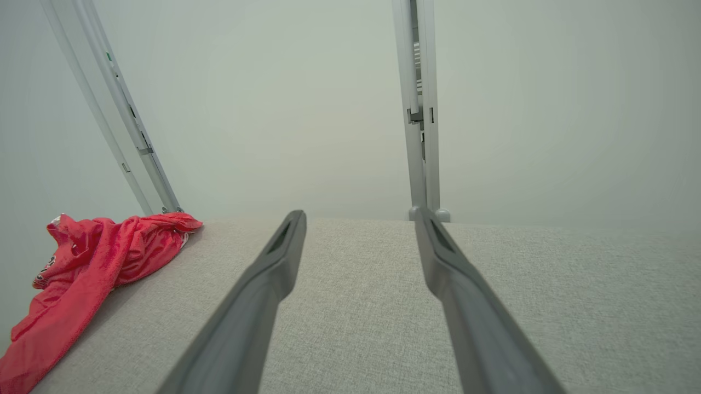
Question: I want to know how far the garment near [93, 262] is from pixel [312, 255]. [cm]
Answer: approximately 29.1 cm

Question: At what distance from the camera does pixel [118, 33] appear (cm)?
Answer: approximately 86.3 cm

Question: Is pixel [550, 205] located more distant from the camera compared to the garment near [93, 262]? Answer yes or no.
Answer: yes

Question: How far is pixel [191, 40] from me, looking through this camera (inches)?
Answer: approximately 30.7 in

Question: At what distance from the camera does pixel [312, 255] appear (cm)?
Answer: approximately 38.1 cm

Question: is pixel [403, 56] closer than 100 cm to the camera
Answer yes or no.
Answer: yes

